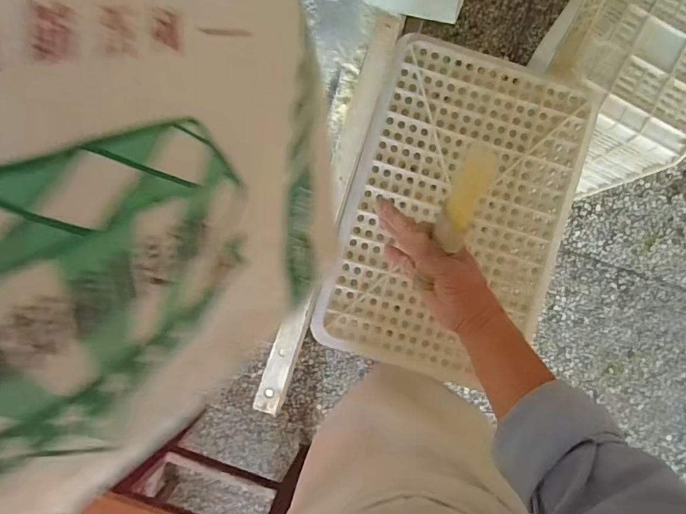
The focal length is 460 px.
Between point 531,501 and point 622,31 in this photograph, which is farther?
point 622,31

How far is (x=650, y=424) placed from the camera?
4.000 feet

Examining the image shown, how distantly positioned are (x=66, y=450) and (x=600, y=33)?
36.08 inches

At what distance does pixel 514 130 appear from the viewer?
70.1 centimetres

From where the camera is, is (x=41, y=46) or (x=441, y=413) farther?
(x=441, y=413)

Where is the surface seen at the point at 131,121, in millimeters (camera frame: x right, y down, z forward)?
(-84, -55, 201)

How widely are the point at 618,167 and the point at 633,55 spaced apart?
256 mm

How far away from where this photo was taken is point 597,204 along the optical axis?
1.237 metres

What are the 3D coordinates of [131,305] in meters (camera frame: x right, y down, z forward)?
(-0.098, 0.023, 0.234)

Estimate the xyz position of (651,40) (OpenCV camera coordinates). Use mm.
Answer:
(539, -379, 750)

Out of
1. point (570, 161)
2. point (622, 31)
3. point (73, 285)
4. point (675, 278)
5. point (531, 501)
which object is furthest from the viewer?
point (675, 278)

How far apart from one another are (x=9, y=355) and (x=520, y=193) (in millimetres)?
672

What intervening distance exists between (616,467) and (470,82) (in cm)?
57.8

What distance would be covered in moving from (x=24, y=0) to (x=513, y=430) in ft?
1.235

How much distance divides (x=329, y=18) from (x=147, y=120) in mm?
665

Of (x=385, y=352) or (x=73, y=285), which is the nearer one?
(x=73, y=285)

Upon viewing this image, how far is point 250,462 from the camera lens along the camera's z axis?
128.4 centimetres

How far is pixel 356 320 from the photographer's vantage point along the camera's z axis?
0.711 metres

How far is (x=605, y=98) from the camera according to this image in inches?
29.82

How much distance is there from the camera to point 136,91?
198mm

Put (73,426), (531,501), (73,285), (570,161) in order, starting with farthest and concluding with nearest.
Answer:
(570,161) > (531,501) > (73,426) > (73,285)

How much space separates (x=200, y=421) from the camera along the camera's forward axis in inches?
51.52

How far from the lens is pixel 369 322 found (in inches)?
28.07
